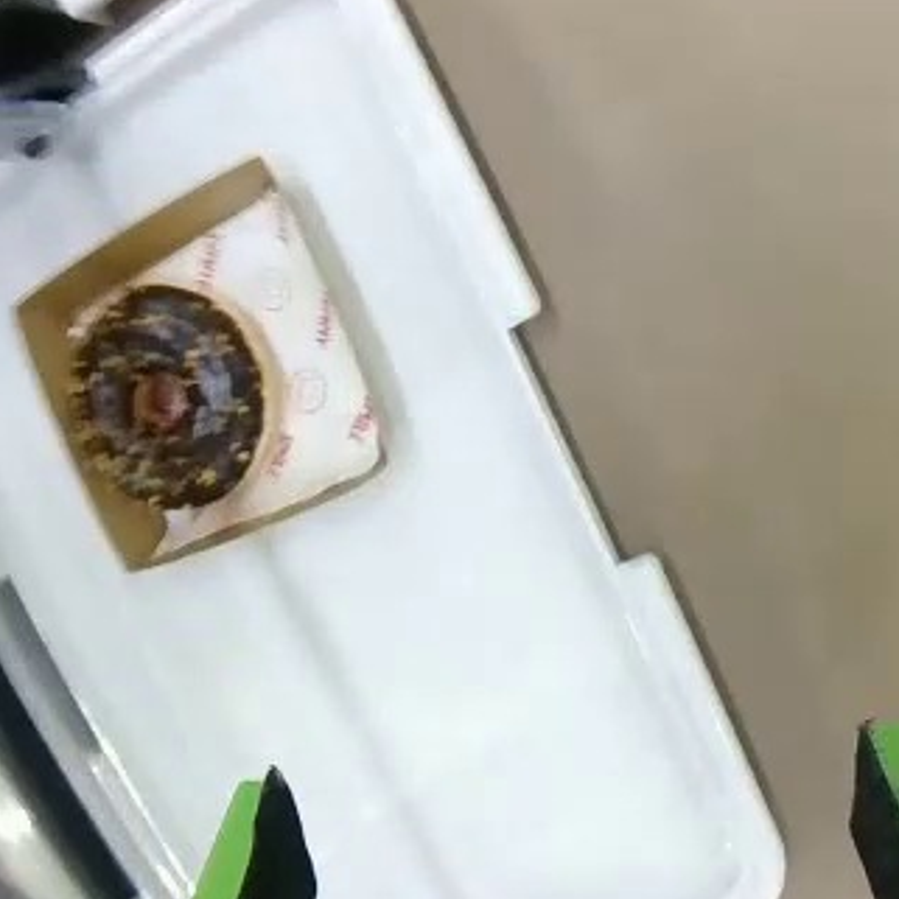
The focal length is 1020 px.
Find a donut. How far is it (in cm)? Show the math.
Position in the image: (163, 376)
Opposite edges: (169, 287), (169, 508)
Apparent size = 508 - 287 = 221 px
Real size ≈ 9.2 cm
Distance from the camera = focal length × real size / apparent size = 1020 × 9.2 / 221 = 42.5 cm
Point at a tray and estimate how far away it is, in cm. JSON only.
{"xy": [480, 698], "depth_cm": 42.9}
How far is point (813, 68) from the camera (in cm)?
33.8
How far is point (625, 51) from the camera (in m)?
0.355
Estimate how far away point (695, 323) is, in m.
0.373
